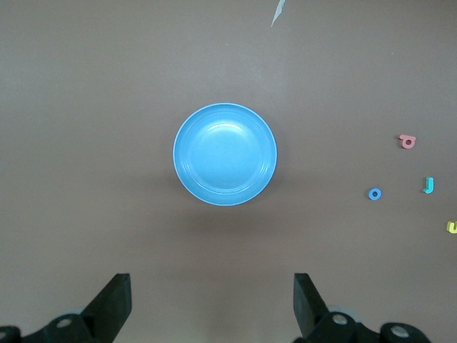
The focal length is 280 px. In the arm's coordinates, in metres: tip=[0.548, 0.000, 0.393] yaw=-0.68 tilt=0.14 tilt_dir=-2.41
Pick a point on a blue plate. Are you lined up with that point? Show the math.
Blue plate: at (224, 149)
Going straight down, the gripper lands at: (229, 162)
Gap right in the image ~ -0.009 m
Gap up in the image ~ 0.026 m
Image right, in the arm's axes = (cos(yaw), sin(yaw)) = (cos(-0.68), sin(-0.68)) = (0.778, -0.629)
Image up, in the arm's axes = (-sin(yaw), cos(yaw)) = (0.629, 0.778)
Move = gap right * image right + gap up * image up = -0.009 * (0.778, -0.629) + 0.026 * (0.629, 0.778) = (0.009, 0.026) m
New position = tip + move = (0.548, 0.000) + (0.009, 0.026) = (0.557, 0.026) m
Distance to move = sqrt(0.009**2 + 0.026**2) = 0.028 m
Lined up (within 0.02 m)? 0.028 >= 0.02, so no
